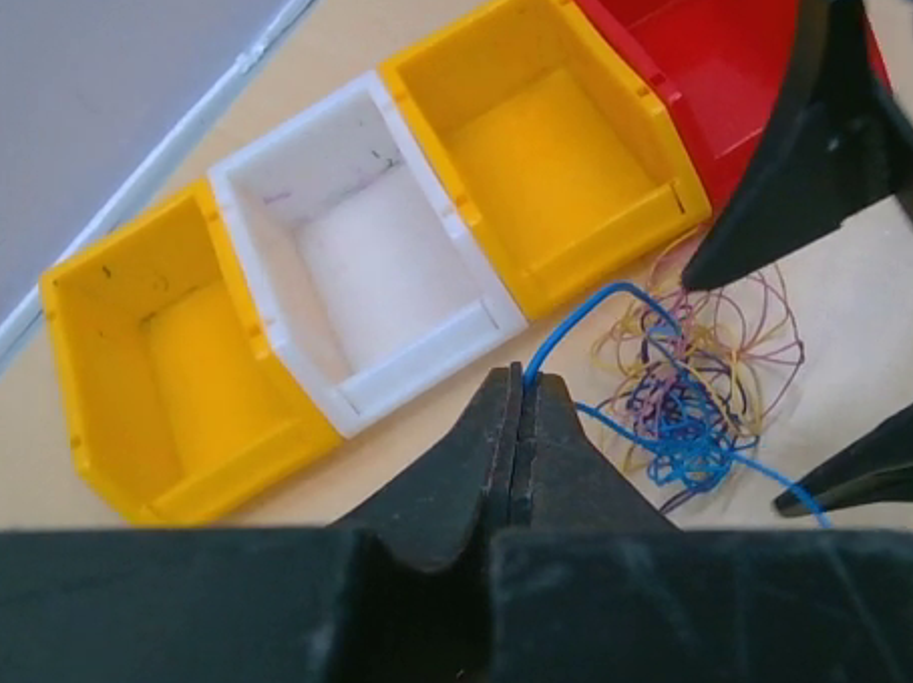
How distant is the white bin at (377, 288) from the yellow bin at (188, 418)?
144 millimeters

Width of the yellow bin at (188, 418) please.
119 millimeters

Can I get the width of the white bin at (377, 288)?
117 millimeters

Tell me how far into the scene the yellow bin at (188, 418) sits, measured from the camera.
492 millimeters

